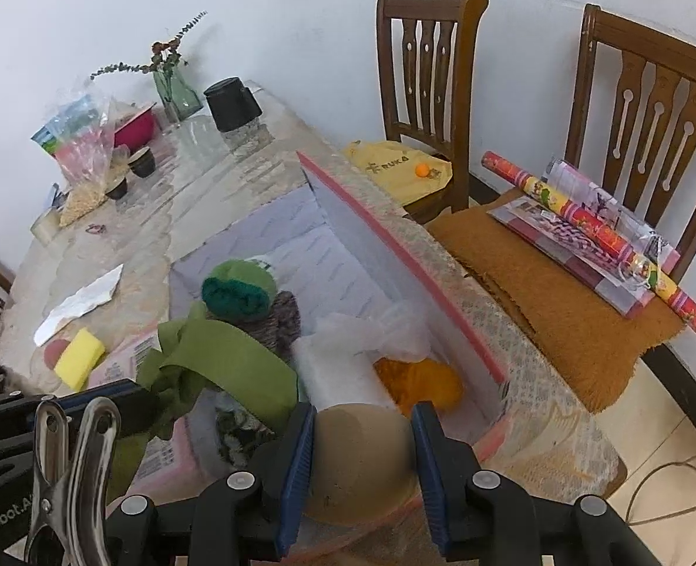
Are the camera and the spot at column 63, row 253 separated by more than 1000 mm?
no
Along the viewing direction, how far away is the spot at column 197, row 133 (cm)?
78.6
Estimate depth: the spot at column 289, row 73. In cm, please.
114.8
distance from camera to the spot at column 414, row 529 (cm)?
17.1
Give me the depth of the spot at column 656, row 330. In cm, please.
45.8
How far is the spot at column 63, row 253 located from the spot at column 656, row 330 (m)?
1.168
